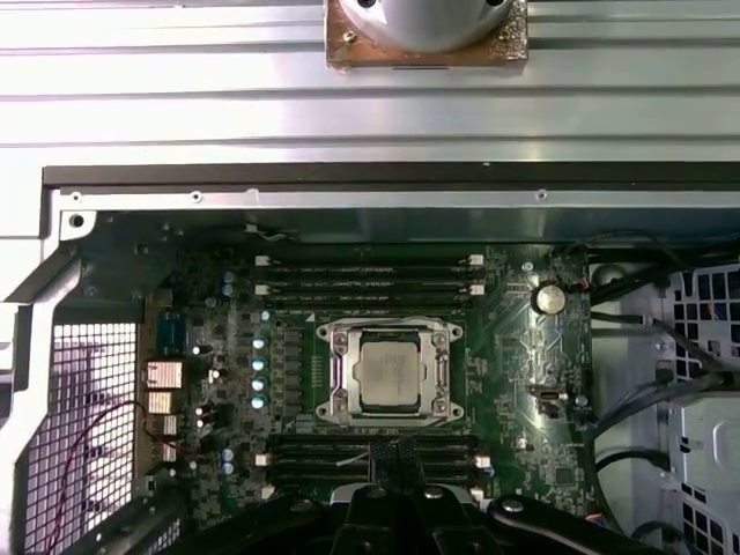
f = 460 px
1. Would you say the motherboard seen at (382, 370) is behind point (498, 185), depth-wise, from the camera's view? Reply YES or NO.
YES
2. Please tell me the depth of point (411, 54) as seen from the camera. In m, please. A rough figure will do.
0.35 m from the camera.
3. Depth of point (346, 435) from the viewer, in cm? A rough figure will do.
The camera is 32 cm from point (346, 435).
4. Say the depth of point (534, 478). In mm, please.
I'd estimate 317 mm.
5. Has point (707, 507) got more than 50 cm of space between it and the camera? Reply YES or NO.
NO
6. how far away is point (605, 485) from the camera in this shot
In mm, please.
Somewhere near 327 mm.
